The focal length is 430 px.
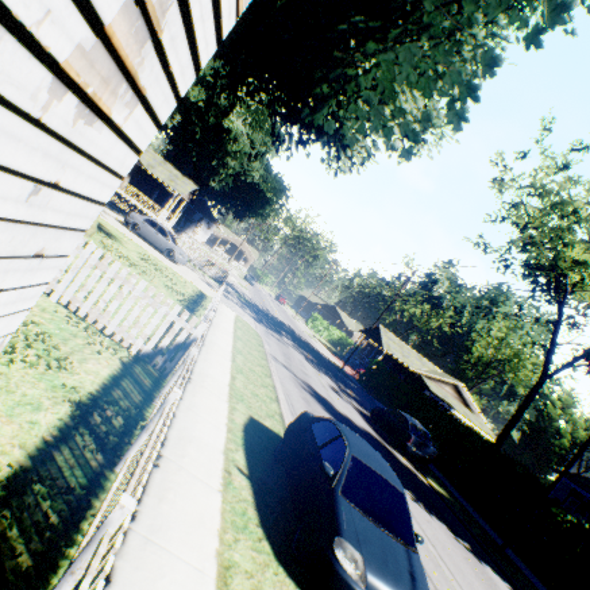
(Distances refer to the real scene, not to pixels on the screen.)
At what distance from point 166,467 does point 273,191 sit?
47.1 m

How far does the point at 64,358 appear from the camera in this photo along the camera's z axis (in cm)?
689

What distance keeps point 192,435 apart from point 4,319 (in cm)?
535

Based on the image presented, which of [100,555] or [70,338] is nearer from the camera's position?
[100,555]

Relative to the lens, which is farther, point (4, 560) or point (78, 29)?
point (4, 560)

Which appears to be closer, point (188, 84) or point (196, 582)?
point (188, 84)

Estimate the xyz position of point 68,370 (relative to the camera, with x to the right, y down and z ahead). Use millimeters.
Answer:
(-3676, 1223, 6715)

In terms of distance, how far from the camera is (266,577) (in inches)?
214

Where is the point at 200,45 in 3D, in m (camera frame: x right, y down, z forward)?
(-0.61, -1.60, 2.74)

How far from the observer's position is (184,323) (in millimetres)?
9290

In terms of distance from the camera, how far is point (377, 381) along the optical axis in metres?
41.8

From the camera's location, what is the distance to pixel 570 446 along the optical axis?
75.5 metres

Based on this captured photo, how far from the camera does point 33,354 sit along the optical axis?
6460 millimetres

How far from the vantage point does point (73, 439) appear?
534 cm

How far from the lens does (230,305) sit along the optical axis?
2833cm

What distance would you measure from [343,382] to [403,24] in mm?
26832

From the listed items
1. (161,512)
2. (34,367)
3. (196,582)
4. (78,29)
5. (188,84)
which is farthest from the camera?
(34,367)

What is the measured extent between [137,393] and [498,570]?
533 inches

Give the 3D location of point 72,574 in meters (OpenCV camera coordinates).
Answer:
(-1.57, 1.97, 2.92)

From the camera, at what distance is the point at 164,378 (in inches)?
365

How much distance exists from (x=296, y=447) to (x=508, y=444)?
8379 centimetres

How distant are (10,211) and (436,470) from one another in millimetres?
26153

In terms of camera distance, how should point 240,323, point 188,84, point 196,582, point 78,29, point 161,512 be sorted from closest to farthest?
1. point 78,29
2. point 188,84
3. point 196,582
4. point 161,512
5. point 240,323
